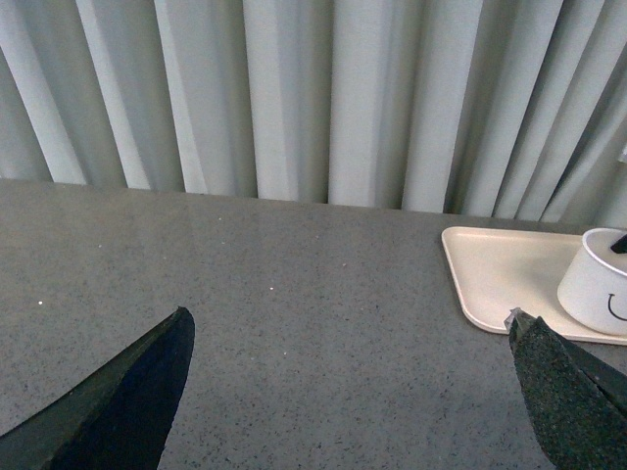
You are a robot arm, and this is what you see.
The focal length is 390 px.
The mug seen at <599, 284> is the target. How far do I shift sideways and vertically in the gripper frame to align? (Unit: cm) 29.0 cm right, then 17.2 cm down
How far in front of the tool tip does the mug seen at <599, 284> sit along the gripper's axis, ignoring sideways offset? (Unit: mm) 249 mm
